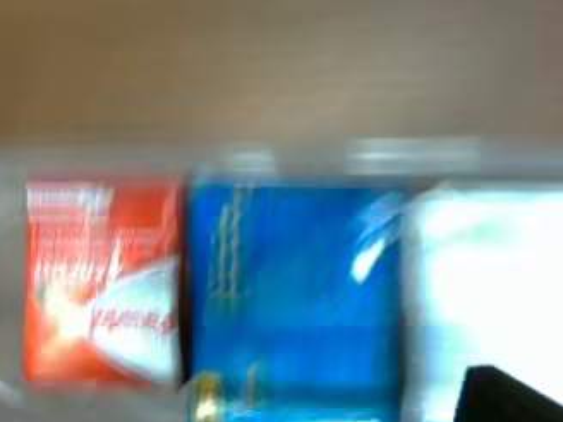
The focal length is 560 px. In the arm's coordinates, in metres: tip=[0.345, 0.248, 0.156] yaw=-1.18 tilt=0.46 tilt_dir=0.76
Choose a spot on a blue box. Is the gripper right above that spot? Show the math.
Blue box: at (296, 246)
Where the gripper would land: (261, 279)
Error right in the image: about 0.014 m
Error up in the image: about 0.015 m
Image right, in the arm's axes = (cos(yaw), sin(yaw)) = (cos(-1.18), sin(-1.18)) = (0.381, -0.925)
Image up, in the arm's axes = (-sin(yaw), cos(yaw)) = (0.925, 0.381)
Move = error right * image right + error up * image up = 0.014 * (0.381, -0.925) + 0.015 * (0.925, 0.381) = (0.019, -0.007) m
New position = tip + move = (0.345, 0.248) + (0.019, -0.007) = (0.364, 0.241) m
Length of the move = sqrt(0.019^2 + (-0.007)^2) = 0.02025 m
Lined up (within 0.02 m)? 0.02025 >= 0.02, so no
